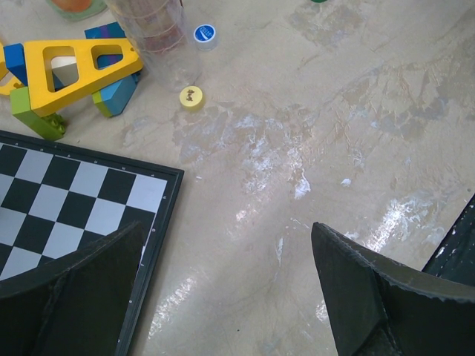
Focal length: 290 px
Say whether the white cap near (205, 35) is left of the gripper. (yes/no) Yes
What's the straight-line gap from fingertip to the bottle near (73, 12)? 425 millimeters
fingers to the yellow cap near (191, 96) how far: 240 millimeters
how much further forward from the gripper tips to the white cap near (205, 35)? 302 millimeters
